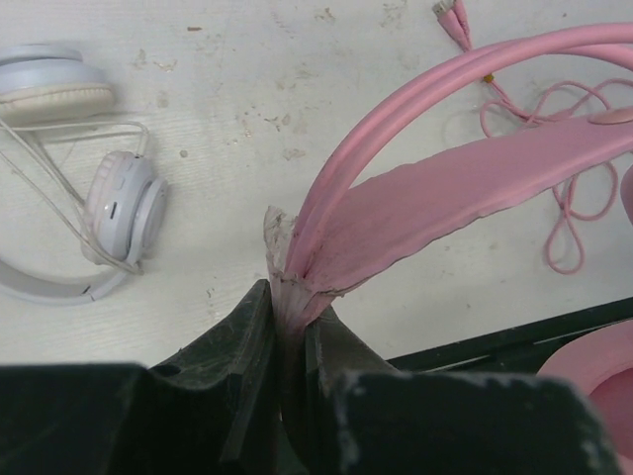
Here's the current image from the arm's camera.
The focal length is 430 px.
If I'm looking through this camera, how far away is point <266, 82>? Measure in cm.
Depth: 39.8 centimeters.
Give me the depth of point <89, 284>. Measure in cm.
Depth: 37.4 centimeters.
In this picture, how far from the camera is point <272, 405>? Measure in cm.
9.6 centimeters or so.
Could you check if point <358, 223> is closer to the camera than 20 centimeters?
yes
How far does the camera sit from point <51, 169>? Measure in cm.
It's 35.7 centimeters away.
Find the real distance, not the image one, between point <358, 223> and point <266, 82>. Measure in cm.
Around 31.9 centimeters, point to point.
